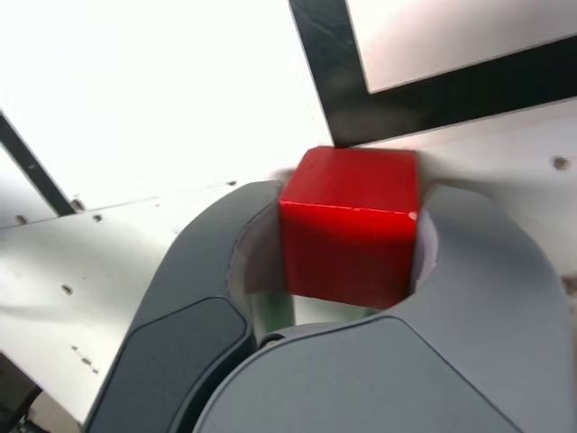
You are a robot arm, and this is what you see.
the red cube at pixel (350, 225) z distance from camera = 11 centimeters
the red cube at pixel (350, 225) breadth = 4 centimeters
